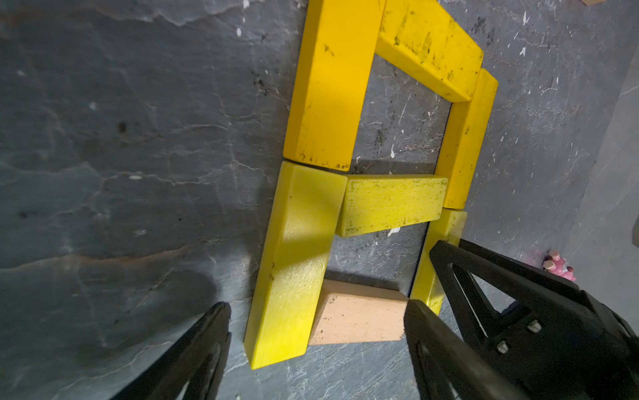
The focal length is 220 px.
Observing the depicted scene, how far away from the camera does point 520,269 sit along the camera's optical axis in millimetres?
140

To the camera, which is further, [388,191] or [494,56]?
[494,56]

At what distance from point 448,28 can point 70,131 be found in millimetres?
168

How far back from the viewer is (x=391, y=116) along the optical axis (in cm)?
13.3

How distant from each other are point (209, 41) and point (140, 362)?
0.120 metres

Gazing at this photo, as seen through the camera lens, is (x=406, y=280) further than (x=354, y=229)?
Yes

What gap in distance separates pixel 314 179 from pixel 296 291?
0.164ft

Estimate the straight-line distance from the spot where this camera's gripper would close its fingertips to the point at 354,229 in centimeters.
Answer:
4.3

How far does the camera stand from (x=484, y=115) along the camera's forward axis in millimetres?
160

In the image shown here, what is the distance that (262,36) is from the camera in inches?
3.43

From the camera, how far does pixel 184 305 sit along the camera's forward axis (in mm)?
94

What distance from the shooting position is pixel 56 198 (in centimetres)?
6.8

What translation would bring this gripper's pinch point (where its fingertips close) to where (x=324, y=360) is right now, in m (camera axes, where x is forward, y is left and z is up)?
(0.054, -0.004, -0.056)

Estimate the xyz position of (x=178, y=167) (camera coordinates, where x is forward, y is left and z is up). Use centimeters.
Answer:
(8.3, 5.2, 0.8)

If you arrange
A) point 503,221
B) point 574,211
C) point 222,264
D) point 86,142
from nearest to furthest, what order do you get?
1. point 86,142
2. point 222,264
3. point 503,221
4. point 574,211

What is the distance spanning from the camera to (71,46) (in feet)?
0.206

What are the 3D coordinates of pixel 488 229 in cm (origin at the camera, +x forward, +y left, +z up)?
(24.8, -18.9, -3.9)

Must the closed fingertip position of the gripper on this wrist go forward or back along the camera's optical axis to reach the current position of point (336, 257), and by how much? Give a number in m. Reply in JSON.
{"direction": "forward", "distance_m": 0.039}

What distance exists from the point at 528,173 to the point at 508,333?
235 mm

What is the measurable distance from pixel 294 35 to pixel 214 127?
0.049 m

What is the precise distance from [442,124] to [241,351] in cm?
18.3

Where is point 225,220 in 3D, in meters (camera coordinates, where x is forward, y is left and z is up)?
(0.096, 0.040, -0.011)

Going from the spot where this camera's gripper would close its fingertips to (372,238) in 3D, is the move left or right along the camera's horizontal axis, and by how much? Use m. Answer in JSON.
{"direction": "right", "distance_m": 0.036}

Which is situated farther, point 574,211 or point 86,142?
point 574,211

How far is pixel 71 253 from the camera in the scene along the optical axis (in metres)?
0.072

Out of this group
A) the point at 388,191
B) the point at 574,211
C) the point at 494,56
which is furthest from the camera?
the point at 574,211

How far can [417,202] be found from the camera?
0.462ft
